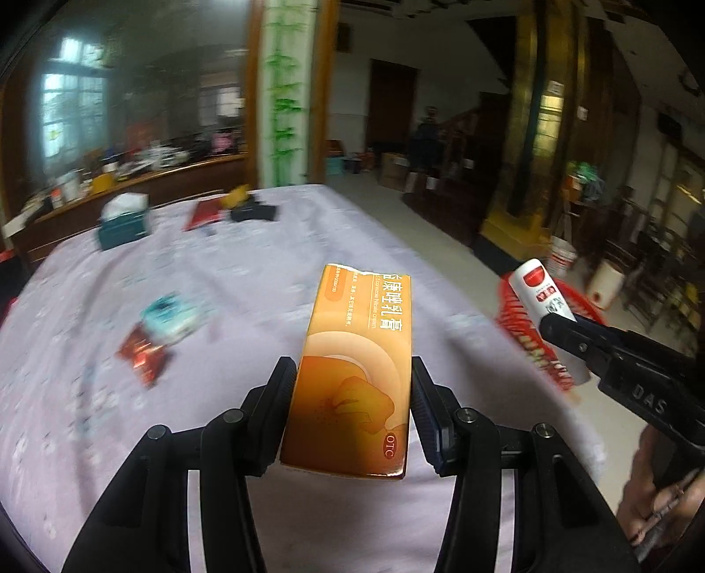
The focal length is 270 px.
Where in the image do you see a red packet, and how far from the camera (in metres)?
(205, 214), 0.525 metres

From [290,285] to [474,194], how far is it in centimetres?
277.6

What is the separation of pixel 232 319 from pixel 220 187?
72.4 centimetres

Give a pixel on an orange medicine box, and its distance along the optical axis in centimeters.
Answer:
(356, 366), 10.9 centimeters

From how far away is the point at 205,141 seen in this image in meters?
0.735

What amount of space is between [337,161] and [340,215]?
12.512ft

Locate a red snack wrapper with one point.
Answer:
(143, 353)

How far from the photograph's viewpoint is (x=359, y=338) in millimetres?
117

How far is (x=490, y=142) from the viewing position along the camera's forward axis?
266.1 centimetres

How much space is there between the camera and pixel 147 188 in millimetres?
664

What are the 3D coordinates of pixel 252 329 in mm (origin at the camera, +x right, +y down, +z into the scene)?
(-109, 41, 286)

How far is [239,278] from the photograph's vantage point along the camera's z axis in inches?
14.29

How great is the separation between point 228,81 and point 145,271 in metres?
0.810

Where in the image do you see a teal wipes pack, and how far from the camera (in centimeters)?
(174,315), 26.3 centimeters

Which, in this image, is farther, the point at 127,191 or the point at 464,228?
the point at 464,228

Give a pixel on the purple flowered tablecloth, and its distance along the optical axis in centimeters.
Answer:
(246,287), 34.8 centimeters

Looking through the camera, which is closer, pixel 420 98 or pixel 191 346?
pixel 191 346

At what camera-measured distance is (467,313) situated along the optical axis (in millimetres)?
317

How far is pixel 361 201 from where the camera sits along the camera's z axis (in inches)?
117.85

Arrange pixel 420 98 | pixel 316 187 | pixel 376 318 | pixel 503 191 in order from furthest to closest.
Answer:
pixel 420 98 → pixel 503 191 → pixel 316 187 → pixel 376 318

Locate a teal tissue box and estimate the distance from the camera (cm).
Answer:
[123, 223], 42.0 cm

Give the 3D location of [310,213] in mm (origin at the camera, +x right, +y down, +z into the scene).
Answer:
(-86, -174, 567)

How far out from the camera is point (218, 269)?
379 mm
